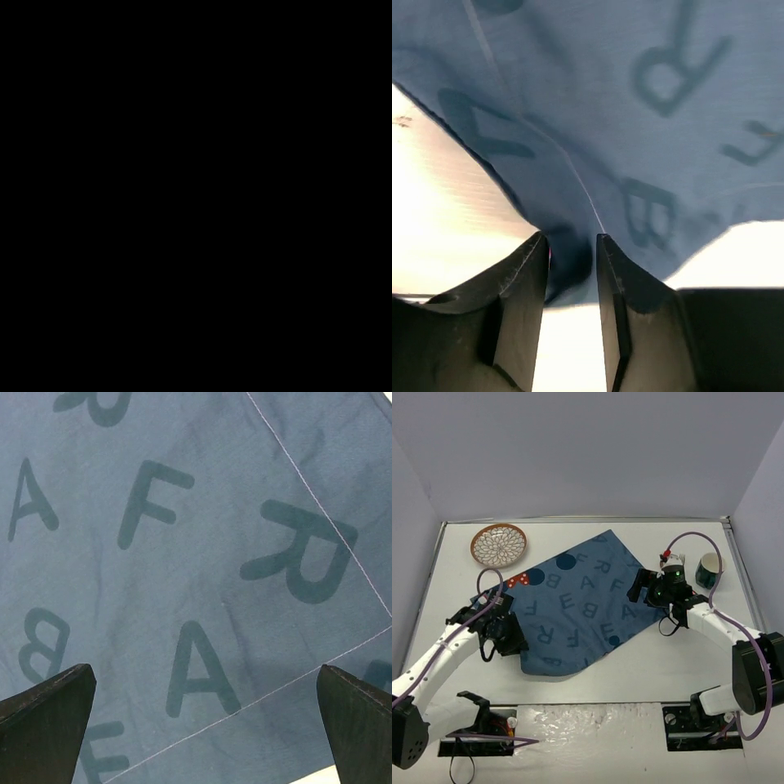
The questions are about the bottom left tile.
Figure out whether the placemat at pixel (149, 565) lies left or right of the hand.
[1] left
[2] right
1

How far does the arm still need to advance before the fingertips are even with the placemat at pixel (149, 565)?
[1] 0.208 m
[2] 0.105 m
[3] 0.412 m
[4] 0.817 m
2

